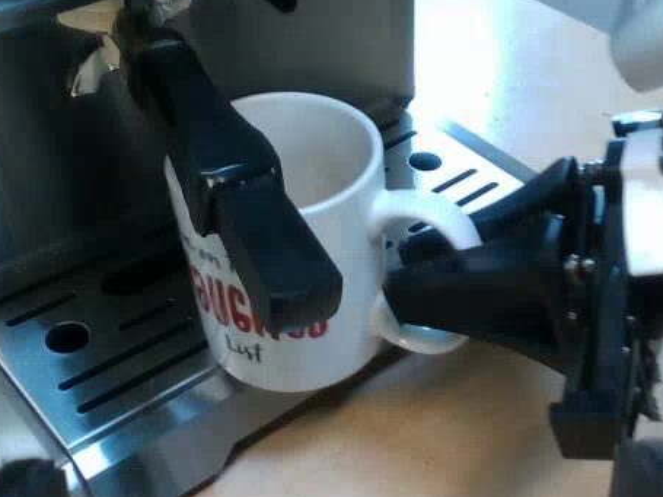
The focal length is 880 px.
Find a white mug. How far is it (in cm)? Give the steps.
Location: (327, 143)
Edges: (287, 93), (365, 365)
Size in pixels = √((365 − 287)² + (365 − 93)²) = 283 px
Physical size ≈ 11.4 cm
Distance from the camera = focal length × physical size / size in pixels = 880 × 11.4 / 283 = 35.4 cm
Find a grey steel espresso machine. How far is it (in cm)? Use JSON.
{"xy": [6, 216], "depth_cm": 39.3}
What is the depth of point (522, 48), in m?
0.701
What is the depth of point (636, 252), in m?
0.272
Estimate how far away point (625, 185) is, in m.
0.279
